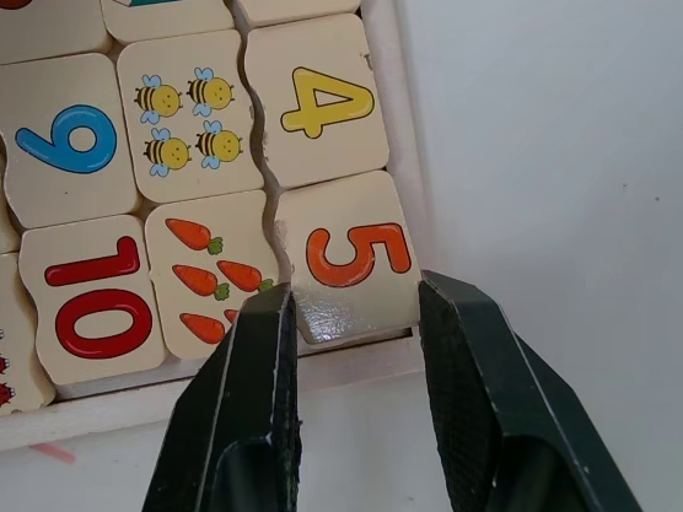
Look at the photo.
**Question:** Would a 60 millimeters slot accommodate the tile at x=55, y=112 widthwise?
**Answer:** Yes.

